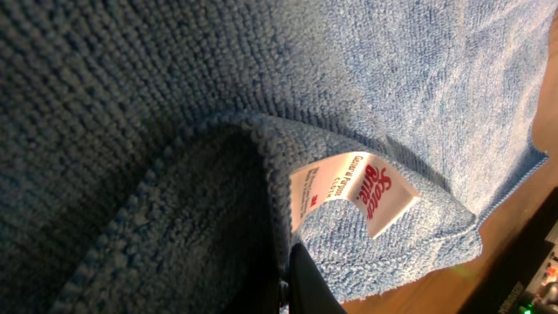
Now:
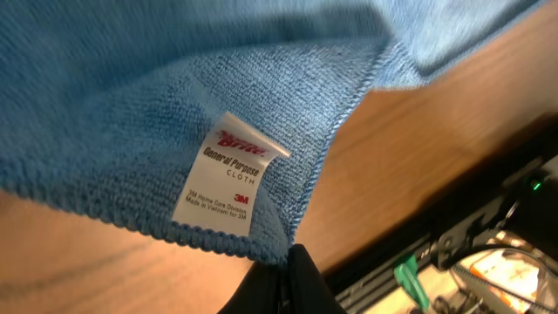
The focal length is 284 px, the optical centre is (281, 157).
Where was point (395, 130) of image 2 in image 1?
[430, 291]
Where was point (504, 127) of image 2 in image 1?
[490, 257]
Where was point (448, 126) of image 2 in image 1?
[461, 272]
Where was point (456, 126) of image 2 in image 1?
[465, 270]
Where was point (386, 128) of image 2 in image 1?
[425, 293]
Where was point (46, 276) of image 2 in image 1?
out of view
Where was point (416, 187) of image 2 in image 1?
out of view
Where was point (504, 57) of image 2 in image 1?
[494, 213]
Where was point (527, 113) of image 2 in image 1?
[503, 242]
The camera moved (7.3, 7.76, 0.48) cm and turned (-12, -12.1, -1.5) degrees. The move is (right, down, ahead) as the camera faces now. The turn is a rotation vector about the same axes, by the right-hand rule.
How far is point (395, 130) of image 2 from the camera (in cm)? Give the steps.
Match in image 1: (430, 291)
Lens distortion: small
Without the rotation = (430, 291) rotated by (12, 12.1, 1.5) degrees = (497, 242)
Disparity in y = 242 - 130 = 112 px
Pixels from centre = 242 - 157 = 85 px
Depth = (focal length * move down - pixels from centre * move ahead) / disparity = (284 * 7.76 - 85 * 0.48) / 112 = (2203.84 - 40.8) / 112 = 2163.04 / 112 = 19.3 cm
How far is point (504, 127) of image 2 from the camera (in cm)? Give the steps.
Match in image 1: (490, 257)
Lens distortion: small
Without the rotation = (490, 257) rotated by (12, 12.1, 1.5) degrees = (581, 214)
Disparity in y = 214 - 127 = 87 px
Pixels from centre = 214 - 157 = 57 px
Depth = (focal length * move down - pixels from centre * move ahead) / disparity = (284 * 7.76 - 57 * 0.48) / 87 = (2203.84 - 27.36) / 87 = 2176.48 / 87 = 25.0 cm
